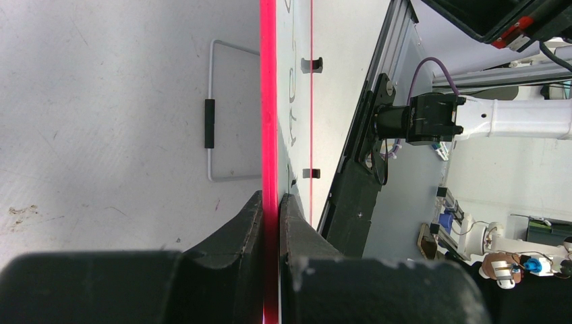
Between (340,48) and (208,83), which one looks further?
(340,48)

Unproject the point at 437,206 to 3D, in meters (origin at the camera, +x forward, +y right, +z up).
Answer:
(0.909, 0.479, -0.129)

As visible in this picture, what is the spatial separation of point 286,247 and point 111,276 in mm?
54

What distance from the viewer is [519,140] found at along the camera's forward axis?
208.9 cm

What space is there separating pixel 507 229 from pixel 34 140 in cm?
253.7

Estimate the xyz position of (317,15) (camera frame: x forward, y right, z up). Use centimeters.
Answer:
(43.3, 4.9, 22.3)

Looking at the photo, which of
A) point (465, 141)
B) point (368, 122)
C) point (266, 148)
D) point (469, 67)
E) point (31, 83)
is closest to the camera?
point (266, 148)

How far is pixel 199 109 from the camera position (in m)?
0.31

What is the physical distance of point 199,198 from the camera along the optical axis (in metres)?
0.31

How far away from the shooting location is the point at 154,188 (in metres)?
0.28

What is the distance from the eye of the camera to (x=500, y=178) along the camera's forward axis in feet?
6.93

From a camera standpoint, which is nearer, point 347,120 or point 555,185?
point 347,120

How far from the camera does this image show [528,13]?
0.15 metres

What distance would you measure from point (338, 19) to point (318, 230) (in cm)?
34.5

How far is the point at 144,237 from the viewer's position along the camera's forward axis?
27.5 cm

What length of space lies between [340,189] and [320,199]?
2.38 inches

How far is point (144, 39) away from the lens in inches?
10.31

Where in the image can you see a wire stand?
(212,111)
